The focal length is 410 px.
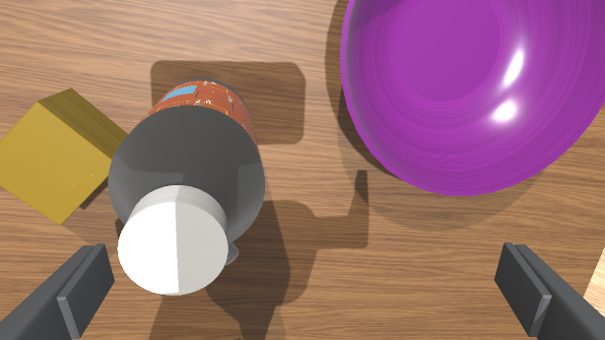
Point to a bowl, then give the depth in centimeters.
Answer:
[477,82], 28.4 centimeters

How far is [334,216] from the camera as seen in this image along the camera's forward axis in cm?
30.5

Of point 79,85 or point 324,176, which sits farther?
point 324,176

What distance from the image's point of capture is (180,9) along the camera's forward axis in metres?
0.24

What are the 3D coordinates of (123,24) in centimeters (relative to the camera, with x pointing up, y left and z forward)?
(8.5, 10.4, 23.9)

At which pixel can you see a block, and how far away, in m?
[56, 154], 0.210 m

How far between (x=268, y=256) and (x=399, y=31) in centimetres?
18.4

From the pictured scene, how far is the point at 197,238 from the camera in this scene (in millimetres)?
116

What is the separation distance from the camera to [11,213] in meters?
0.26

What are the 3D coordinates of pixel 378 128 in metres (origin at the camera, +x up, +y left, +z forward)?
(0.026, -0.048, 0.258)

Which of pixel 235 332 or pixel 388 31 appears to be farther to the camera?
pixel 235 332

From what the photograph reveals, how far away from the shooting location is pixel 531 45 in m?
0.28

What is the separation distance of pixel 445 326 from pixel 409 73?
229 mm

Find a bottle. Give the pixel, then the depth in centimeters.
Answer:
(177,215), 11.3 centimeters

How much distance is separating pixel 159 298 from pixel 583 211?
35.4 centimetres

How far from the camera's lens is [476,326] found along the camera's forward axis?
0.37 metres

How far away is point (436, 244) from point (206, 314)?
0.626 feet

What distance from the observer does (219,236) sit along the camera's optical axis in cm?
11.7

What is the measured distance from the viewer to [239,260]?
303 millimetres

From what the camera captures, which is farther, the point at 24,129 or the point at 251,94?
the point at 251,94
